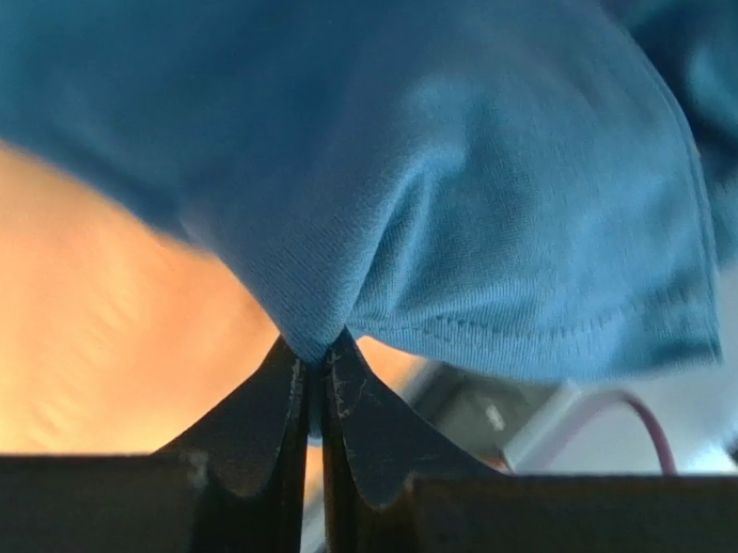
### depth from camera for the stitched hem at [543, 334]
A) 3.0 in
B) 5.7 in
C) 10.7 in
B)

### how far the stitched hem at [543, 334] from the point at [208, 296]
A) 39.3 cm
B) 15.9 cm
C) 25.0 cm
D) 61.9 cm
B)

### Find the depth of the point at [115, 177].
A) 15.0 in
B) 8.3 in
B)

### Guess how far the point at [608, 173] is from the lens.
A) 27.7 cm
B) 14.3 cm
B)

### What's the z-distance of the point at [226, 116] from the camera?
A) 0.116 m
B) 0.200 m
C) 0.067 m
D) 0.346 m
B)

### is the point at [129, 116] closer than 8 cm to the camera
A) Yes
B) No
B)

